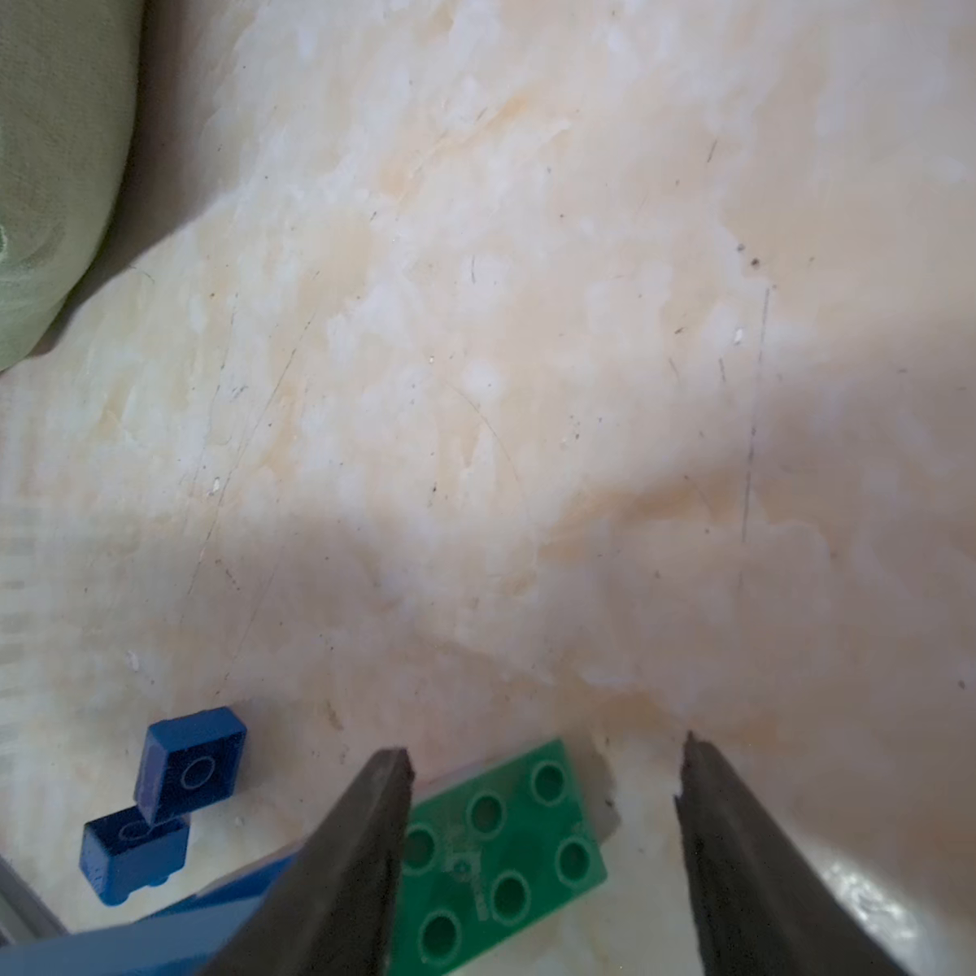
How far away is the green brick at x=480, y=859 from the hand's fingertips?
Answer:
0.048 m
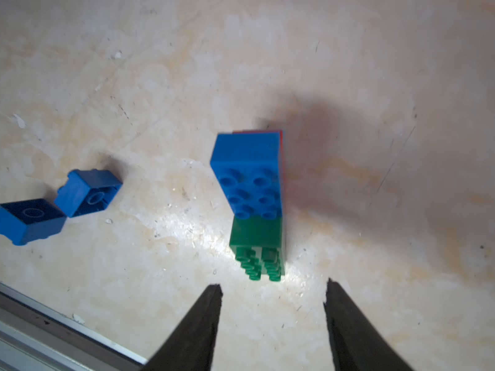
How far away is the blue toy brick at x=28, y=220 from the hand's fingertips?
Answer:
0.224 m
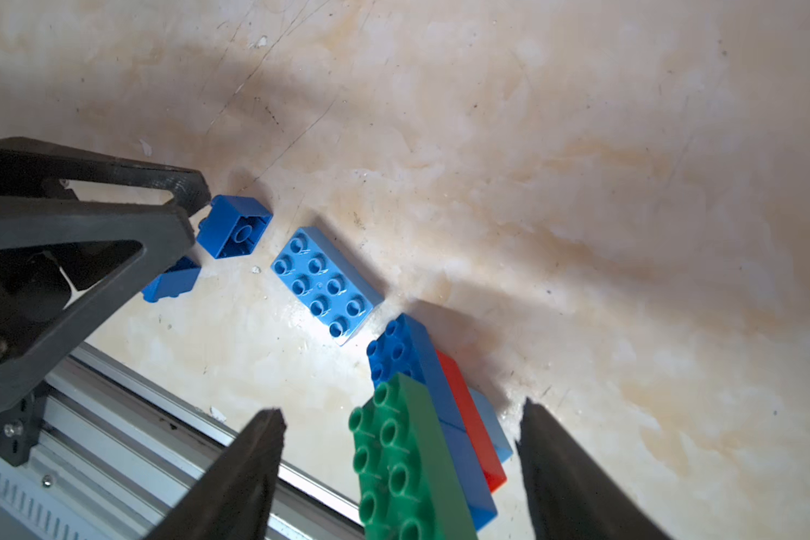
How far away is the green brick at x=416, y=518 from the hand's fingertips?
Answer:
0.042 m
